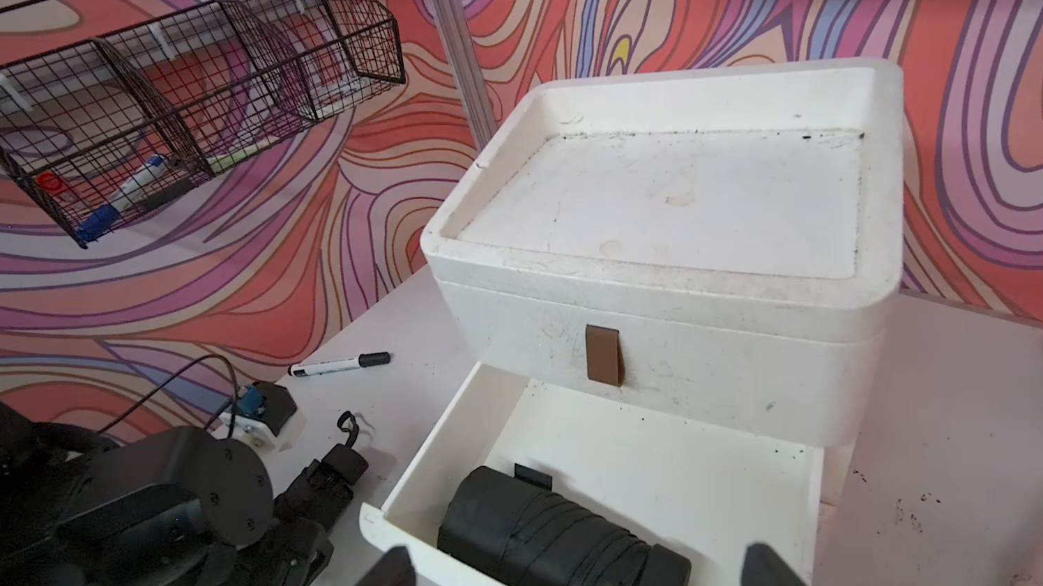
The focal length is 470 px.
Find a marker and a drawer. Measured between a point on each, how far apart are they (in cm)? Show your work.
Marker: pixel (370, 359), depth ≈ 62.0 cm
Drawer: pixel (705, 487), depth ≈ 32.6 cm
Difference across the image ≈ 36.8 cm
Depth difference = 62.0 - 32.6 = 29.4 cm
Straight-line distance = sqrt(difference across the image^2 + depth difference^2) = sqrt(36.8^2 + 29.4^2) = 47.1 cm
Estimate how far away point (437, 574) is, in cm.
26.0
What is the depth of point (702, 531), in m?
0.31
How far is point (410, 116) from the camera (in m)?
0.76
